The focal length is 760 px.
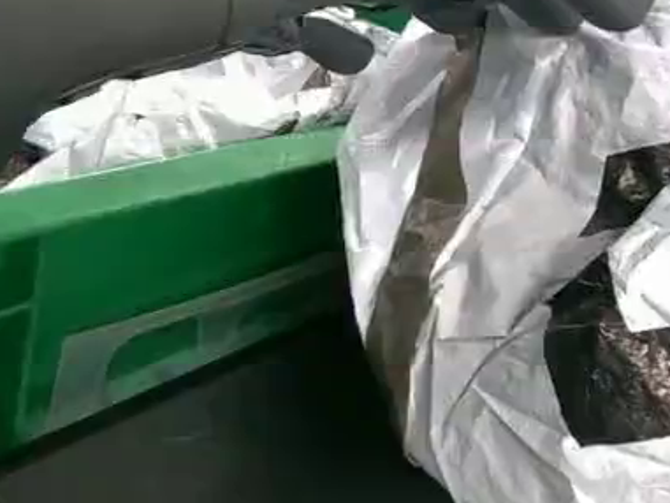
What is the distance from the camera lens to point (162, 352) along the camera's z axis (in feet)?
0.701

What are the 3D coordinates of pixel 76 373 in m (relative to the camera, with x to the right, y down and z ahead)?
(-0.061, 0.029, 0.196)

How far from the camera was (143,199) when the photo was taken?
17.1 cm

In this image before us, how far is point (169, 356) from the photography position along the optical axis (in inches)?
8.54

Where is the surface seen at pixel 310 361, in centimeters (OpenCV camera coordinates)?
(-0.7, 3.6, 25.4)

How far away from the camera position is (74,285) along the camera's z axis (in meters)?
0.175

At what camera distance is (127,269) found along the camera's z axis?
182 millimetres

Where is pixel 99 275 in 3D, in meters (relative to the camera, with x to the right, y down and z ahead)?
(-0.051, 0.005, 0.177)

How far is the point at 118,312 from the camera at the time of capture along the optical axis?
19.1 cm

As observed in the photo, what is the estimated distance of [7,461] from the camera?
0.196 meters

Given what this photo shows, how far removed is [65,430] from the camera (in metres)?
0.208

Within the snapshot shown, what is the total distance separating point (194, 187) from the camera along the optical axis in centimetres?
17.9
